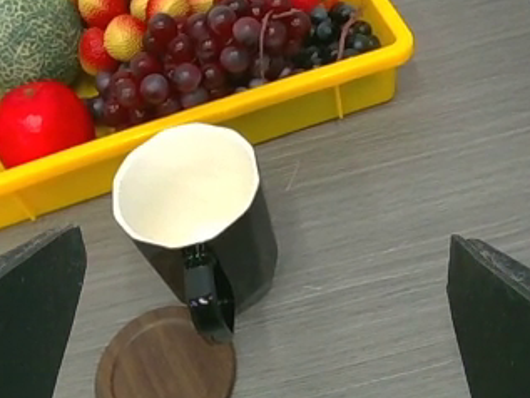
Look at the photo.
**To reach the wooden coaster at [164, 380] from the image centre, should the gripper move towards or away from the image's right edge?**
Away from.

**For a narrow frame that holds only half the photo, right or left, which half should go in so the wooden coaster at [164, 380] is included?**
Left.

